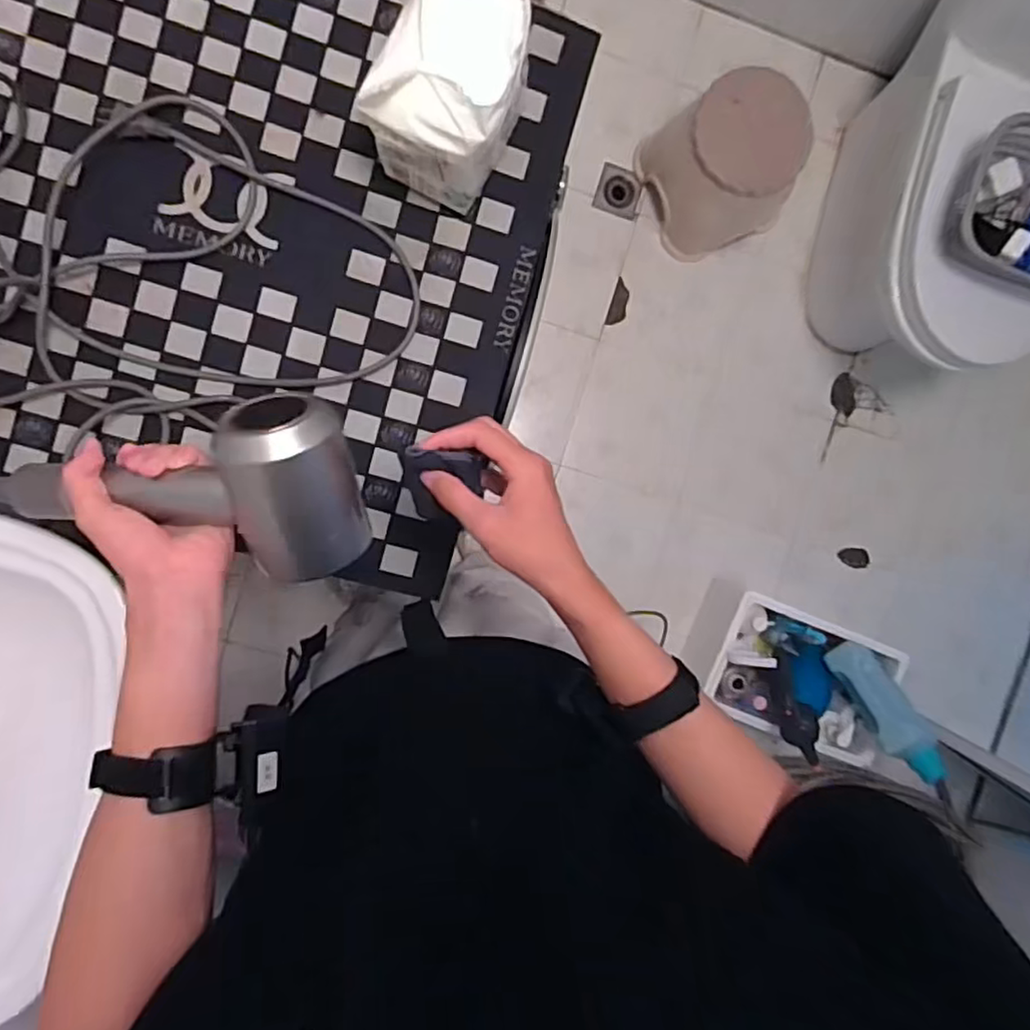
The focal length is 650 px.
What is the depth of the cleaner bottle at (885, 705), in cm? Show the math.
Opposite edges: (837, 645), (941, 783)
True size: about 36.6 cm
Size in the image = sqrt((941 - 837)^2 + (783 - 645)^2) = 173 px
Depth = focal length * true size / size in the image = 650 * 36.6 / 173 = 137.5 cm
